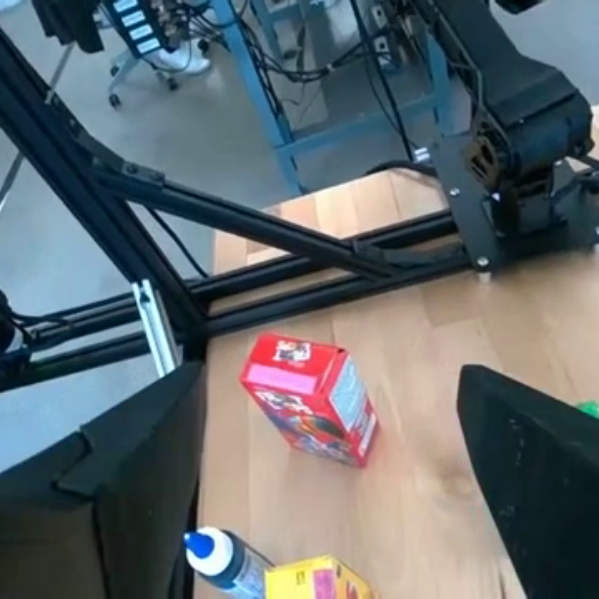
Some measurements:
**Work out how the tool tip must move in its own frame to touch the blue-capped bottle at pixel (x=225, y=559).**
left: 51 mm / down: 229 mm / forward: 172 mm

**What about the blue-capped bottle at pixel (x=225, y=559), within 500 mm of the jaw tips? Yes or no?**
yes

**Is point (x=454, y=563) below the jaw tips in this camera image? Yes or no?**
yes

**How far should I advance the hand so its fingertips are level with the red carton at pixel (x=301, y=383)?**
233 mm

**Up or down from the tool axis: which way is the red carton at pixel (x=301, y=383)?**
down

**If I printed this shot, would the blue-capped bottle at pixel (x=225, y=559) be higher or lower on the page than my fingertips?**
lower

